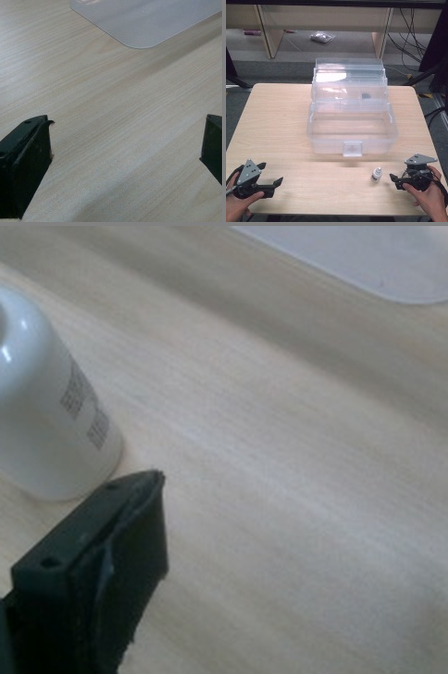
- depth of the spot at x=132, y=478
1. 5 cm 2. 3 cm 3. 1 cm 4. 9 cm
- 4
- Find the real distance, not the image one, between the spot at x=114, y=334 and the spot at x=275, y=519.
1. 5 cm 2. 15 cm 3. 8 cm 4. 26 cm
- 3
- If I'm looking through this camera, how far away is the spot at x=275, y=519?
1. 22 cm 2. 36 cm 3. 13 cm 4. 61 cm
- 3
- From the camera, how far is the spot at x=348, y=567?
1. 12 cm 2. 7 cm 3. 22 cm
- 1
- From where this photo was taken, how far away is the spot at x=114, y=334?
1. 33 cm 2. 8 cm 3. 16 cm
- 3
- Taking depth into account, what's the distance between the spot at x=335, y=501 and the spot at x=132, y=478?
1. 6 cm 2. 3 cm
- 1
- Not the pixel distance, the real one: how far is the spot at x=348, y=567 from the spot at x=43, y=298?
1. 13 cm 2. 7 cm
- 1
